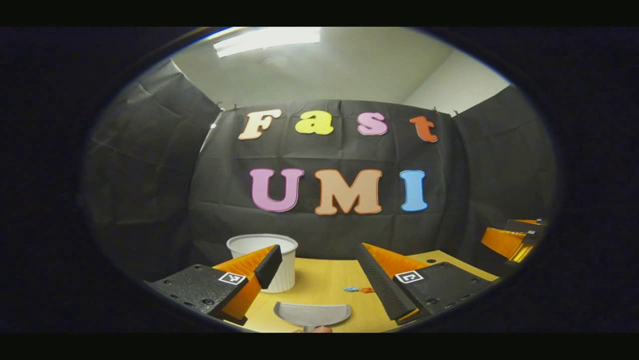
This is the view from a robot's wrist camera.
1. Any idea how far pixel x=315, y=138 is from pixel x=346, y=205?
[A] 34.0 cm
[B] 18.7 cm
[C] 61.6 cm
[A] 34.0 cm
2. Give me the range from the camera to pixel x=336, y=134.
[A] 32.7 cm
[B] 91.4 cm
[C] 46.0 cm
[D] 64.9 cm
[D] 64.9 cm
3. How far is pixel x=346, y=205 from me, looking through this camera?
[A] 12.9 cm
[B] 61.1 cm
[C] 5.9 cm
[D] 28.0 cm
[B] 61.1 cm
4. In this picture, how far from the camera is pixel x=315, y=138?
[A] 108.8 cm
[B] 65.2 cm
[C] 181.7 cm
[B] 65.2 cm
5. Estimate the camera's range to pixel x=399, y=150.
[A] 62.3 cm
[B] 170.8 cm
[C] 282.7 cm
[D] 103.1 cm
[A] 62.3 cm
